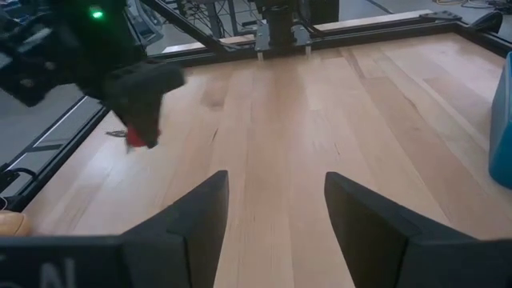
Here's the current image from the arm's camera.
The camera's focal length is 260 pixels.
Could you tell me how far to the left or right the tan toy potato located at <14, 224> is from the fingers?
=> 264 millimetres left
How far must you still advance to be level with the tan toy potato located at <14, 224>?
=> 127 millimetres
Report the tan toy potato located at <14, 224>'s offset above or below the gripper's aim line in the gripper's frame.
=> 120 millimetres down
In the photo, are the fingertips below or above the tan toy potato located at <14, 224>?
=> above
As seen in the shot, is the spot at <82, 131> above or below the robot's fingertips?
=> above
